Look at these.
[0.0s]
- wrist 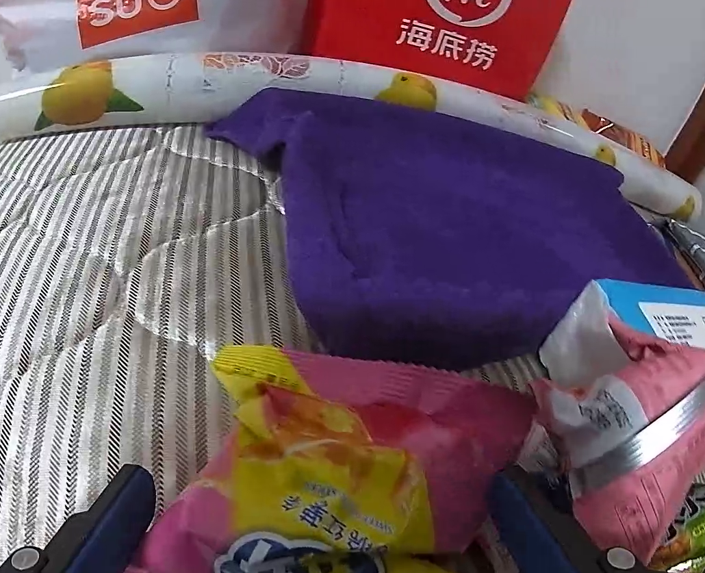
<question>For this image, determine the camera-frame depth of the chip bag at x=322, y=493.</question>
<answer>3.1 inches</answer>
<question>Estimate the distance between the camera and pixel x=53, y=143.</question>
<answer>9.5 inches</answer>
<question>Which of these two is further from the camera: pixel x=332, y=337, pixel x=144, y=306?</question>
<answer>pixel x=144, y=306</answer>
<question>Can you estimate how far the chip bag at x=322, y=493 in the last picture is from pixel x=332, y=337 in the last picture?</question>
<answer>2.8 inches</answer>
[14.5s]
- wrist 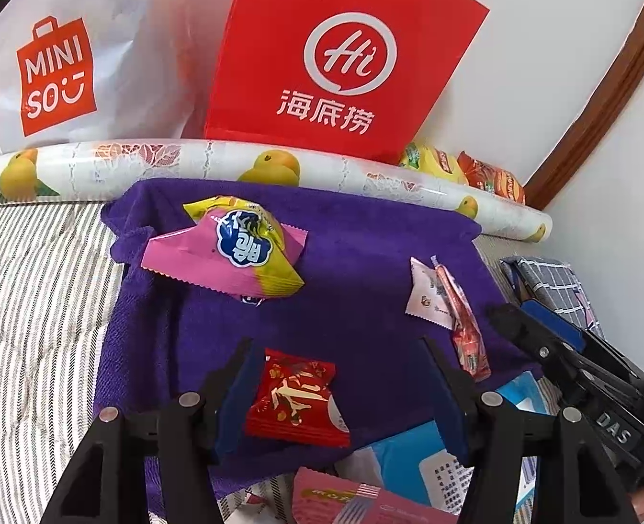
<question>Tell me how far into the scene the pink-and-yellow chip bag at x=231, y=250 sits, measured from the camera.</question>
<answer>6.3 inches</answer>
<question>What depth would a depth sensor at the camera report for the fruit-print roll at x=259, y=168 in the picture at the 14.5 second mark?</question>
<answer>9.2 inches</answer>
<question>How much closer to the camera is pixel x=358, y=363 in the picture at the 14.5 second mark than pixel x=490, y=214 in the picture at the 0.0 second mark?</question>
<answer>3.4 inches</answer>
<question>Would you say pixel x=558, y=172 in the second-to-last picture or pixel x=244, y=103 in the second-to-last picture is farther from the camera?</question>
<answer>pixel x=558, y=172 in the second-to-last picture</answer>
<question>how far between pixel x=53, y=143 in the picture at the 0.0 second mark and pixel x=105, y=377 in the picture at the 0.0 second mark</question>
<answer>8.5 inches</answer>
